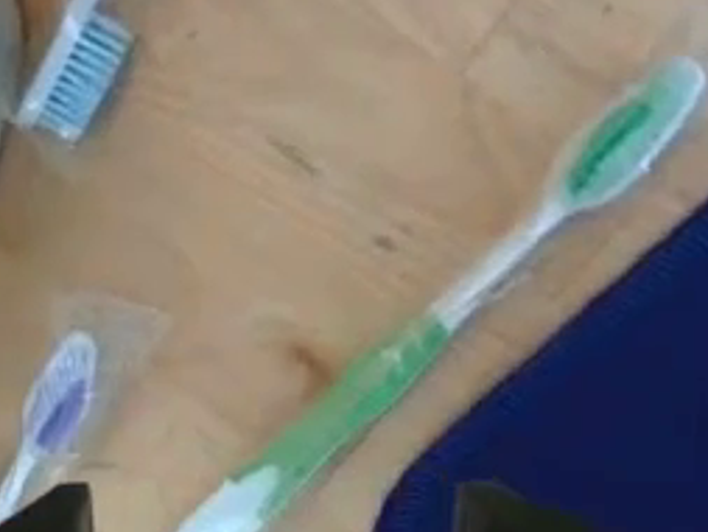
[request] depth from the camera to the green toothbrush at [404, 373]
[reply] 8.2 inches
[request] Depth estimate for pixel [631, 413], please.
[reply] 7.8 inches
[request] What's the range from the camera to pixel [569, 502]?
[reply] 8.0 inches
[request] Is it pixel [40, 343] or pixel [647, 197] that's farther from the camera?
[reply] Pixel [40, 343]
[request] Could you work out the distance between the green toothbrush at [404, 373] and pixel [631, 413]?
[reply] 1.9 inches
